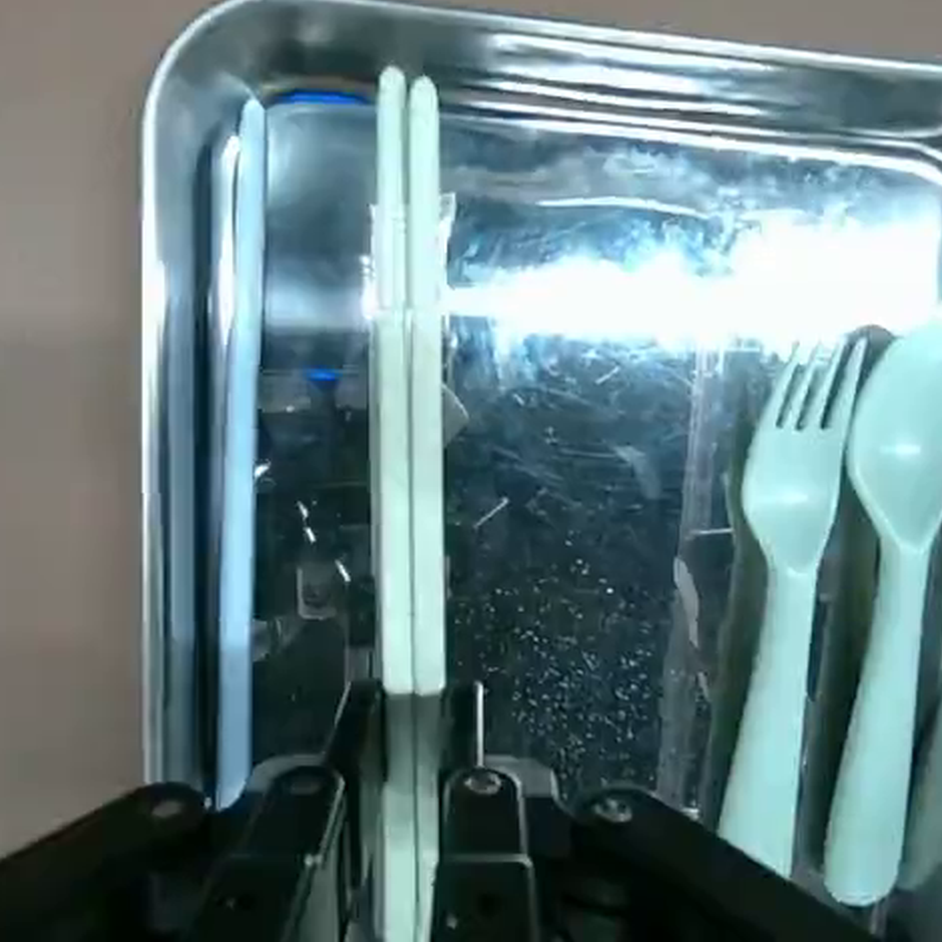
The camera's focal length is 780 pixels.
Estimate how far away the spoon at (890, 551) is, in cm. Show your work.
Real span ≈ 15.2 cm
Endpoints: (834, 896), (928, 326)
Apparent span = √((928 − 834)² + (896 − 326)²) = 578 px
Depth = focal length × real span ÷ apparent span = 780 × 15.2 ÷ 578 = 20.5 cm
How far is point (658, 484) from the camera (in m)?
0.193
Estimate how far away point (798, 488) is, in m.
0.191
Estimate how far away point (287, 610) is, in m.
0.184
